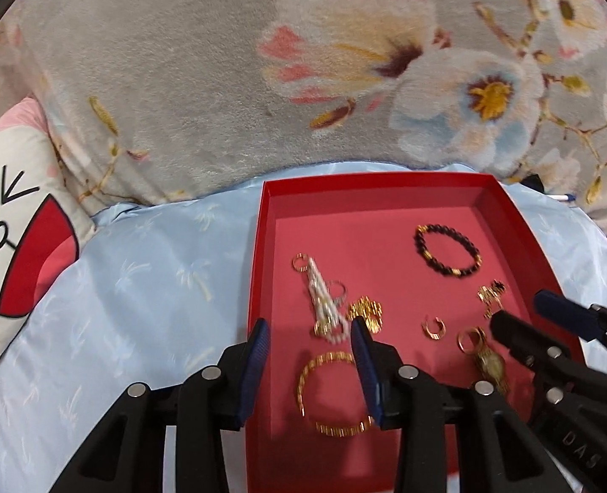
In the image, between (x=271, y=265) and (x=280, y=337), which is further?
(x=271, y=265)

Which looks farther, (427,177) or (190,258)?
(190,258)

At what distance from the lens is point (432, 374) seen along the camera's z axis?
0.508ft

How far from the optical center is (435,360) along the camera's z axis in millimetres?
162

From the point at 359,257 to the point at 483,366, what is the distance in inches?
5.57

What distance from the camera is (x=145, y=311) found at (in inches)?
8.23

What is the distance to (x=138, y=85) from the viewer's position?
21.0cm

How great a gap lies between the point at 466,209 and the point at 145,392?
0.315 m

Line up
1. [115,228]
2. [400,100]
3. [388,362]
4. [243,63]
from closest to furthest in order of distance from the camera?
[388,362]
[243,63]
[400,100]
[115,228]

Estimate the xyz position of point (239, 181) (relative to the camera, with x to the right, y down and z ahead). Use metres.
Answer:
(-0.088, -0.089, 0.343)

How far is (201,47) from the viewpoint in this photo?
19.0 cm

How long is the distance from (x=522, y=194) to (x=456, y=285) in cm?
23.4

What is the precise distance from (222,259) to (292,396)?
0.147 metres

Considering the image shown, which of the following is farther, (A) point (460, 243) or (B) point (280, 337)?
(A) point (460, 243)

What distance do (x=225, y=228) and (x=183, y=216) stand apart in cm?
7.7

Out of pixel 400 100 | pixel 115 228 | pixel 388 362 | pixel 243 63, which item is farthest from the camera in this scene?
pixel 115 228

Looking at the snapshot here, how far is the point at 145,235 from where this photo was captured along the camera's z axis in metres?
0.280

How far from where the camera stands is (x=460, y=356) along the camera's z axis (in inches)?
6.27

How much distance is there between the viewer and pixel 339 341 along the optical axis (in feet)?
0.589

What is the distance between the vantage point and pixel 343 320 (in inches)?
7.38

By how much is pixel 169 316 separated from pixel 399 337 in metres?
0.196

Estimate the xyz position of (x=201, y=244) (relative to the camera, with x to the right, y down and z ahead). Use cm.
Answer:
(-10.9, -0.3, 26.3)

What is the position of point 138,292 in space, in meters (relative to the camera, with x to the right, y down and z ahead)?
(-0.169, 0.045, 0.224)
